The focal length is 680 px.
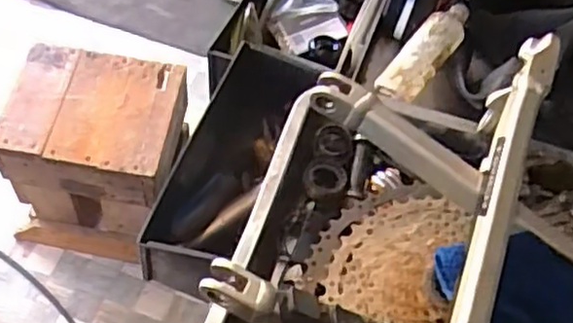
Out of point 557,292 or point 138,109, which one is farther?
point 138,109

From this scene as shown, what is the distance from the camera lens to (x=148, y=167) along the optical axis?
113.6cm

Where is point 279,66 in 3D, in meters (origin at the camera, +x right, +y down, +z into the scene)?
(-0.011, -0.121, 0.870)

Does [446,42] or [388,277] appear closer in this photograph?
[388,277]

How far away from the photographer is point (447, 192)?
49.2 cm

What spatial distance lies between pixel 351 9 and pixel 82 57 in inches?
19.64

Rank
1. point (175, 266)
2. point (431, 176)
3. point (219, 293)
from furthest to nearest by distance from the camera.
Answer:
point (175, 266) → point (431, 176) → point (219, 293)

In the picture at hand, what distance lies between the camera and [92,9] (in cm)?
183.5

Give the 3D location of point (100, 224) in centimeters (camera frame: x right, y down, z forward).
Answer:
(-39.2, 13.2, 138.7)

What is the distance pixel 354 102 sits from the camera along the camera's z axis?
481mm

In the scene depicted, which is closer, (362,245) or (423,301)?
(423,301)

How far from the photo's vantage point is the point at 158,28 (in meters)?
1.83

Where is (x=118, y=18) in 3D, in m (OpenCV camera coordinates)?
(-0.467, -0.392, 1.838)

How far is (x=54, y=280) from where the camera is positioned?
1.42m

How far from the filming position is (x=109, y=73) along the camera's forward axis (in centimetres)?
123.5

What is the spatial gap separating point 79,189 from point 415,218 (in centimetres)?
84.6

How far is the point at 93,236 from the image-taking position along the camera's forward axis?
1418mm

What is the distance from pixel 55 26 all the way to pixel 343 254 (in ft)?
5.09

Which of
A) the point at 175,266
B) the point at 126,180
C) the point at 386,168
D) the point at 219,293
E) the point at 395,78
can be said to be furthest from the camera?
the point at 126,180

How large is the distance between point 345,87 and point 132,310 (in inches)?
41.58

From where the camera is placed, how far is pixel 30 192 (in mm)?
1333

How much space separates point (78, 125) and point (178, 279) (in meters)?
0.49

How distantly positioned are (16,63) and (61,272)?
0.75 meters
